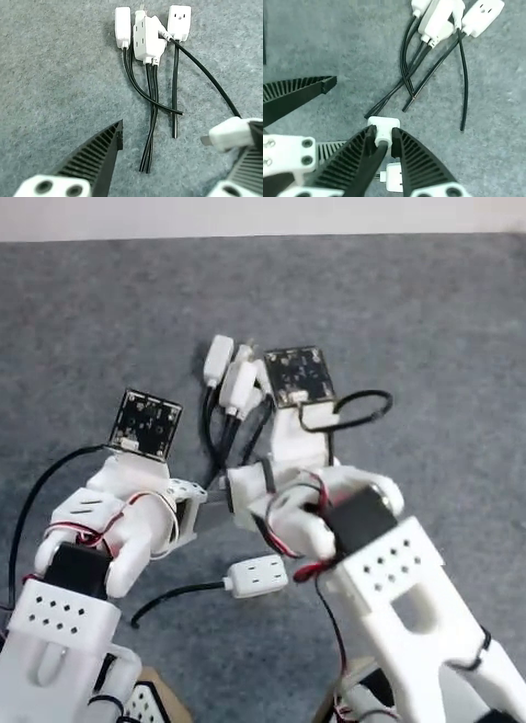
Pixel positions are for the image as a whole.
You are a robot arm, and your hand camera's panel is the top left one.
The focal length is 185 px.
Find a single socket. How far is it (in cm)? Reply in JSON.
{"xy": [179, 21], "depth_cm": 24.6}
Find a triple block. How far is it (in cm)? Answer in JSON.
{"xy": [147, 38], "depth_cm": 22.2}
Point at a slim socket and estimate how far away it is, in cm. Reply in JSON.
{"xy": [122, 25], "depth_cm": 23.8}
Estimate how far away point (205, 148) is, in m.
0.198
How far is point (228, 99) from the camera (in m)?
0.214
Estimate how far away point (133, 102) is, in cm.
22.5
